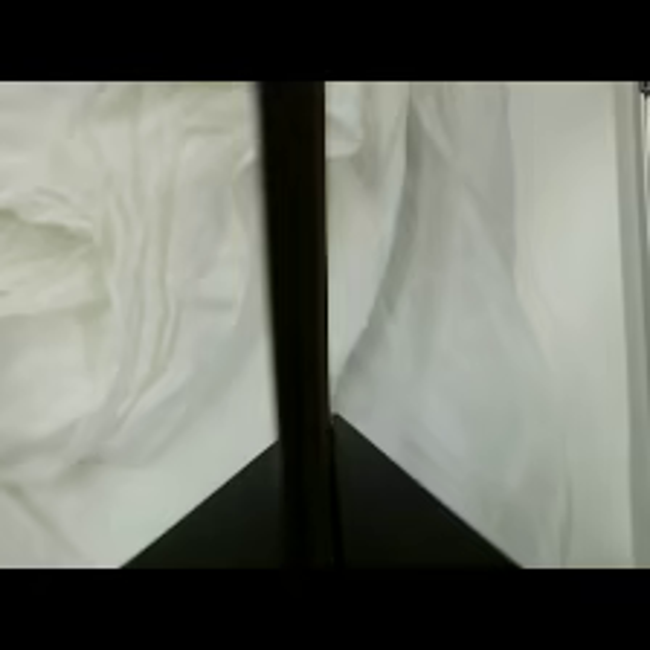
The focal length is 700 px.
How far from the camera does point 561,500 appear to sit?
1.108 feet

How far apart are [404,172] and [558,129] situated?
0.095 metres

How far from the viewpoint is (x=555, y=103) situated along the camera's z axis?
342 millimetres

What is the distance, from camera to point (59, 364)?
255 mm

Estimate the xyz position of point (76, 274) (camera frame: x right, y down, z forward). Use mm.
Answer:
(-82, -22, 252)

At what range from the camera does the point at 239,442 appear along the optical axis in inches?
10.94

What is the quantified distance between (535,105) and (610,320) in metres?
0.112

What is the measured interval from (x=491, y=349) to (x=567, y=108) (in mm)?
126

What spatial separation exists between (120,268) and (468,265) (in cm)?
16.3

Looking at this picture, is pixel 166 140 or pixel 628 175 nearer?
pixel 166 140

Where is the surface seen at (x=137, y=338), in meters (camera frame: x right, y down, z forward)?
(-0.061, 0.001, 0.258)

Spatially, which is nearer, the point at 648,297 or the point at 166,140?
the point at 166,140

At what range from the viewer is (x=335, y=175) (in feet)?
0.923

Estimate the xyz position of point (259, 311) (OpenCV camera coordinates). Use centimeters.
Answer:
(-1.7, -1.0, 27.2)

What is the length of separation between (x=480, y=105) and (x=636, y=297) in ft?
0.405

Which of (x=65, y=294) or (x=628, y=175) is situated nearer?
(x=65, y=294)

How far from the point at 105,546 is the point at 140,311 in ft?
0.305

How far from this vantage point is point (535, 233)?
33.8 centimetres

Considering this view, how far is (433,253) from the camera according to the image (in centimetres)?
32.4

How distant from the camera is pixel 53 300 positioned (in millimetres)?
252

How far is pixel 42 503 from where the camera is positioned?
0.264 metres
